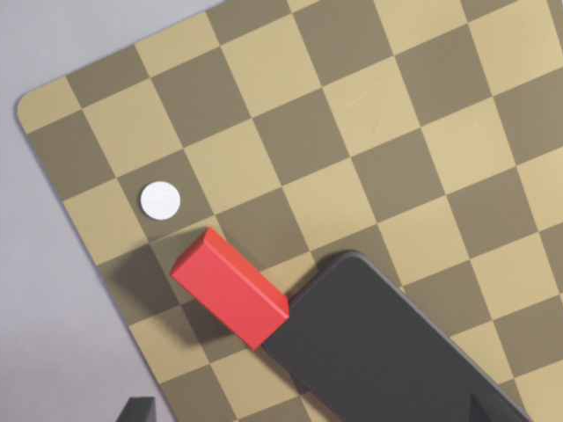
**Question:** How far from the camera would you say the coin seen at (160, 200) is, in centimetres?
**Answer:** approx. 29.4 cm

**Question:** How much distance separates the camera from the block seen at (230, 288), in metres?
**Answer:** approx. 0.279 m

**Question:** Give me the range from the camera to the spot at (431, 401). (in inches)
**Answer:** approx. 12.5 in

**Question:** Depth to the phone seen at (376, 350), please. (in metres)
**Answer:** approx. 0.310 m

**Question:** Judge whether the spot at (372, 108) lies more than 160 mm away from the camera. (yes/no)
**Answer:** yes

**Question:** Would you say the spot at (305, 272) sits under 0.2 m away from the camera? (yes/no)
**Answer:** no

